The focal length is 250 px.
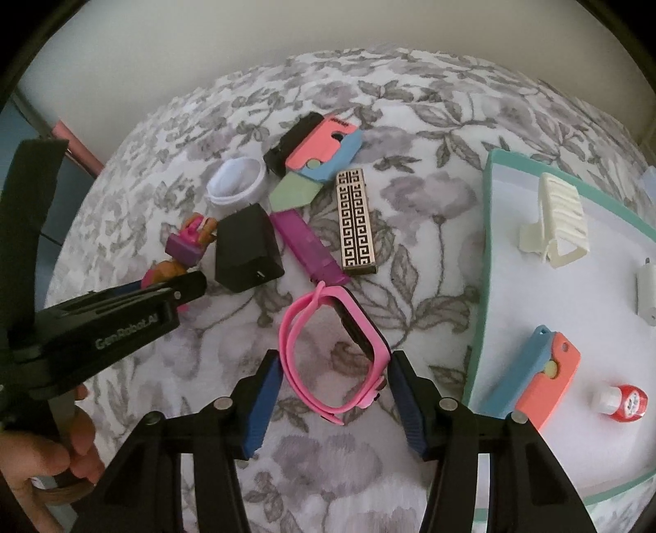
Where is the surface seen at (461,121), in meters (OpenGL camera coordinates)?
(0.127, 0.164, -0.184)

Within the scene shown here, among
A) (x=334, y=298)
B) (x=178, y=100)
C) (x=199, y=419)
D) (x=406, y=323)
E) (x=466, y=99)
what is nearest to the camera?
(x=199, y=419)

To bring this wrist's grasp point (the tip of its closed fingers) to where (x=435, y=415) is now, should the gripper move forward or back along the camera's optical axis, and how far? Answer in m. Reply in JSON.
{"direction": "back", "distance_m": 0.061}

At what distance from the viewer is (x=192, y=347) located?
0.574 feet

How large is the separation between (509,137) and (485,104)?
5.7cm

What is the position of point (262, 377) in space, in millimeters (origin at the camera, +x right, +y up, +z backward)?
(-26, -33, -88)

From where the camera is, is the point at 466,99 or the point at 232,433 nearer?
the point at 232,433

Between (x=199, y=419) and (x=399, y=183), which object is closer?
(x=199, y=419)

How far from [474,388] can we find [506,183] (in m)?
0.159

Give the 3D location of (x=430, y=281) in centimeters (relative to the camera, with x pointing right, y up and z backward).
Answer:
(6.1, 0.5, -15.1)

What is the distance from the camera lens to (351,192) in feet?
0.548

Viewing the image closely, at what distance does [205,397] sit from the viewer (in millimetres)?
159

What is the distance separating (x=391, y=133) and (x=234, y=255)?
6.82 inches

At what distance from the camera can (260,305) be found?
6.81 inches

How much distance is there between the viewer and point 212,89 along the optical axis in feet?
1.210

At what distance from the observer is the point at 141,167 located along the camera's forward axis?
324 mm

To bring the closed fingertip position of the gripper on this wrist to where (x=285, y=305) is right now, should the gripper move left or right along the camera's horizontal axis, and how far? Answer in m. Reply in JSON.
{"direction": "left", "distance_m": 0.033}

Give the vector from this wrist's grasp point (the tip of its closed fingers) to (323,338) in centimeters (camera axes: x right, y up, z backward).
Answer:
(-0.7, 0.6, -2.6)

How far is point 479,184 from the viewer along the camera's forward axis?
0.163 m

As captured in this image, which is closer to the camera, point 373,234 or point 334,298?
point 334,298

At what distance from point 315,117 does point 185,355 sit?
0.234m

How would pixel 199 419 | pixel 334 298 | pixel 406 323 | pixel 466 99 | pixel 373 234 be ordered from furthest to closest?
pixel 466 99, pixel 373 234, pixel 406 323, pixel 334 298, pixel 199 419

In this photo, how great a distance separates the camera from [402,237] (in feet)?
0.539

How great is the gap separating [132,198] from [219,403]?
1.312 ft

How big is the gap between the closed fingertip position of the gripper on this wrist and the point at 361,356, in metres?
0.024

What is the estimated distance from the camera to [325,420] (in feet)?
0.455

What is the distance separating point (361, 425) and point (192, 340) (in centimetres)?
14.2
